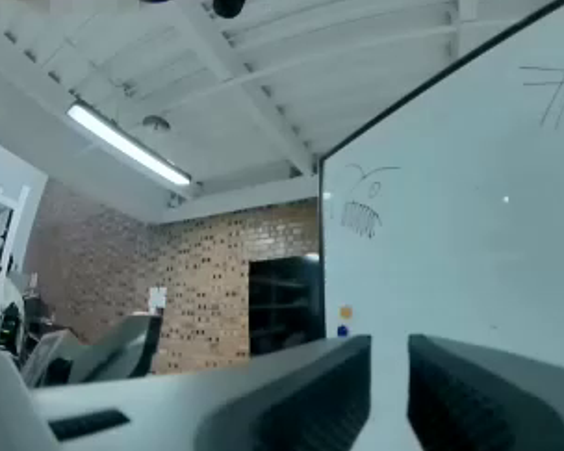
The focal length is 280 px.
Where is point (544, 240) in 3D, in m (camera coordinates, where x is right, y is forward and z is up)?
(0.328, 0.255, -0.029)

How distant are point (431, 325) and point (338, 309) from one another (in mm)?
249

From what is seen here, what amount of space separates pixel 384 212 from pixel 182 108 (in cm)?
240.4

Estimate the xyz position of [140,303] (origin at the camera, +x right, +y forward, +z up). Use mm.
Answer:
(-1878, 3775, -1005)

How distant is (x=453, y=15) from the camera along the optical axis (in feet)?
3.814

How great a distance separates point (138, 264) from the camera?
156.78 inches

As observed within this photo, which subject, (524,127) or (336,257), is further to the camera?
(336,257)

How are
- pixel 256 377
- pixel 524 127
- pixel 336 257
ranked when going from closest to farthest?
pixel 256 377 → pixel 524 127 → pixel 336 257

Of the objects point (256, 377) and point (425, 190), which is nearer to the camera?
point (256, 377)

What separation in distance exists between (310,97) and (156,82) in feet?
4.104

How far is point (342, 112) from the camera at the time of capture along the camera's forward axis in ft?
7.508

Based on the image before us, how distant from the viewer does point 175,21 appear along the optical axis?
4.844 feet

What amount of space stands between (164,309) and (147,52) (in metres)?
2.734

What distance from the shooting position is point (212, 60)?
172.7cm

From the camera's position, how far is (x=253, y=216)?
3156 mm

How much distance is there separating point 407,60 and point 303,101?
910 millimetres

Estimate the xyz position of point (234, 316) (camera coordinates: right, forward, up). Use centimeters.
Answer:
(-50.0, 295.3, -90.9)

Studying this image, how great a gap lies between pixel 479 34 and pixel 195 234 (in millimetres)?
3441

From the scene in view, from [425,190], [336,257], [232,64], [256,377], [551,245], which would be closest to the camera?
[256,377]

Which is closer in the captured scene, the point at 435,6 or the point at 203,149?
the point at 435,6

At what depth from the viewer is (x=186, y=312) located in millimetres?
3307

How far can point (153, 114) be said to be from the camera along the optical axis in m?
2.466

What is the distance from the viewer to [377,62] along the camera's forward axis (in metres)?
1.723
